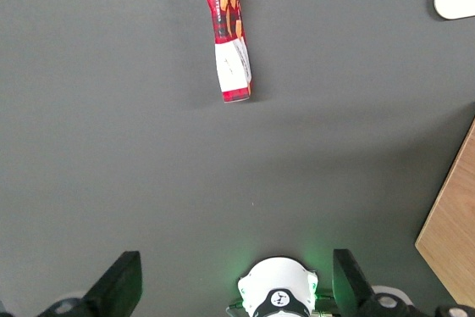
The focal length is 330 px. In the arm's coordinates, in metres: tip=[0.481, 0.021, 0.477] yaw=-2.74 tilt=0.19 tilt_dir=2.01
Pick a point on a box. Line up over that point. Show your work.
Box: at (226, 27)
Spot straight below the gripper: (247, 98)
Offset right in the picture ≈ -0.028 m
Offset up in the picture ≈ 0.101 m
Picture right, in the arm's axes = (cos(yaw), sin(yaw)) = (cos(-2.74), sin(-2.74)) = (-0.920, -0.391)
Picture up, in the arm's axes = (-sin(yaw), cos(yaw)) = (0.391, -0.920)
Move = offset right * picture right + offset up * picture up = -0.028 * (-0.920, -0.391) + 0.101 * (0.391, -0.920) = (0.065, -0.082) m
Target = tip + move = (0.481, 0.021) + (0.065, -0.082) = (0.546, -0.061) m
Length of the move = sqrt(0.065^2 + (-0.082)^2) = 0.105 m
Lined up to begin with (within 0.02 m)? 0.105 >= 0.02, so no
